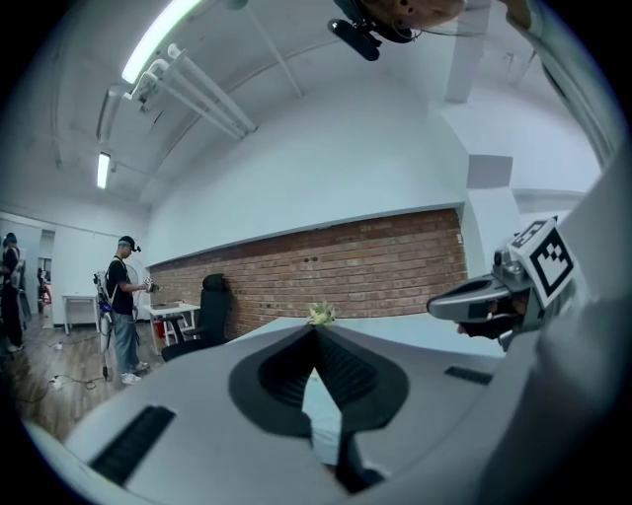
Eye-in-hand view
Less than 60 cm between the lens and point (x=286, y=243)?
Options: No | Yes
No
Where along the depth axis is point (x=218, y=270), counting from the camera?
Options: 319.2 cm | 147.9 cm
147.9 cm
Is it more than 200 cm from the camera to point (x=449, y=237)?
Options: No | Yes
No
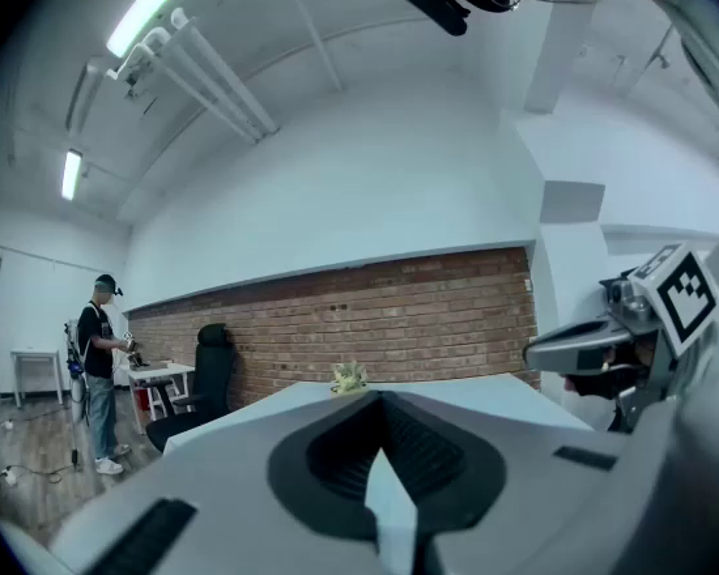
Less than 70 cm between the lens and point (x=357, y=174)?
Options: Yes | No
No
Where along the depth axis is point (x=367, y=271), counting from the camera?
Options: 113.7 cm | 337.3 cm | 195.8 cm | 580.9 cm
113.7 cm
Is it more than 70 cm from the camera to point (x=349, y=137)?
Options: Yes | No
Yes
